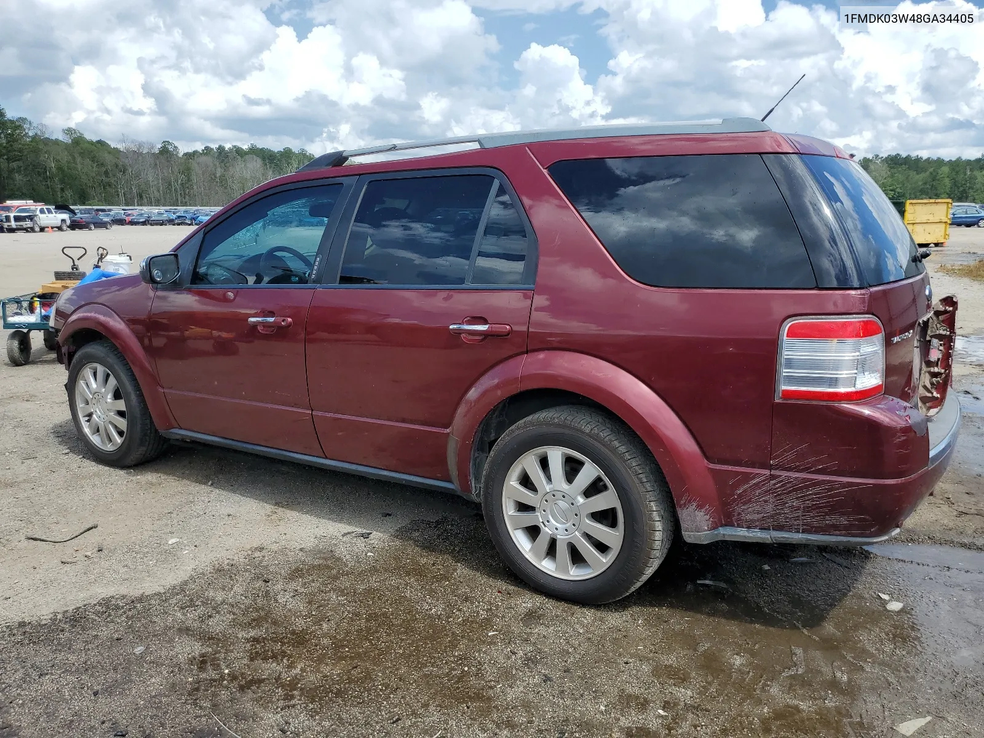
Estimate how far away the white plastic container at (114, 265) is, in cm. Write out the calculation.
Endpoints: (100, 263), (132, 263)
Actual size ≈ 37.7 cm
Apparent size = 132 - 100 = 32 px
Focal length ≈ 770 px
Distance from the camera = focal length · actual size / apparent size = 770 · 37.7 / 32 = 907.2 cm
